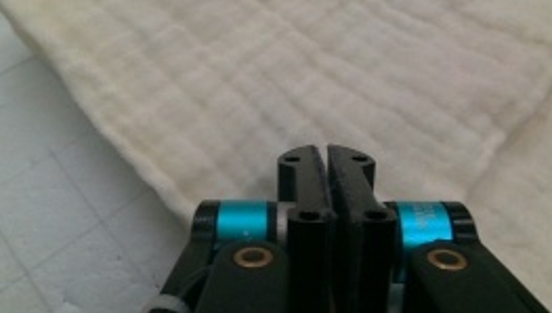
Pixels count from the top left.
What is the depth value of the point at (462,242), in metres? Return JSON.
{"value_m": 0.078}
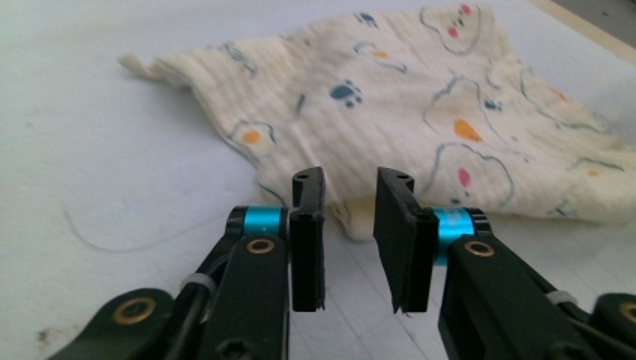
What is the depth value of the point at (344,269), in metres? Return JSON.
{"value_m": 0.152}
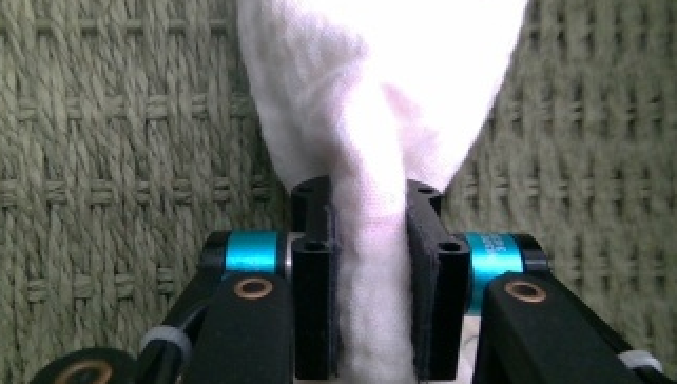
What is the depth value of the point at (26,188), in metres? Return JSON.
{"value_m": 0.109}
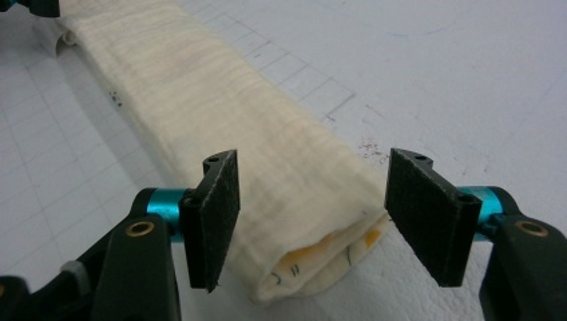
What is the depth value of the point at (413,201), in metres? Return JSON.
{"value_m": 0.077}
